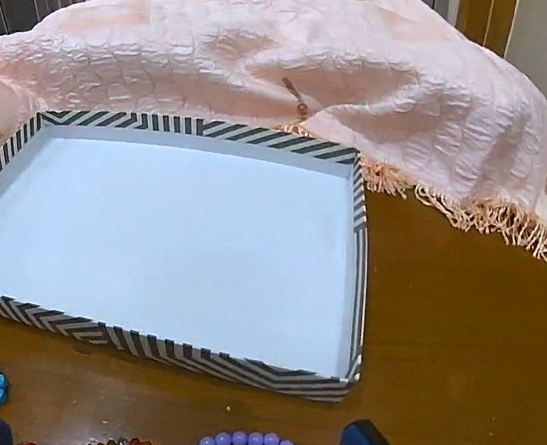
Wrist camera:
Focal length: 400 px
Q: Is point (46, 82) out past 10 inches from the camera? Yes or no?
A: yes
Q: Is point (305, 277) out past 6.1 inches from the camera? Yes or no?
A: yes
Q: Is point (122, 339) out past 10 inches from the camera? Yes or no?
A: no
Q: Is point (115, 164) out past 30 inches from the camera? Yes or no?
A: no
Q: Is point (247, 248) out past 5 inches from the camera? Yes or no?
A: yes
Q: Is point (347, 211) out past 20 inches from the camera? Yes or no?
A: no
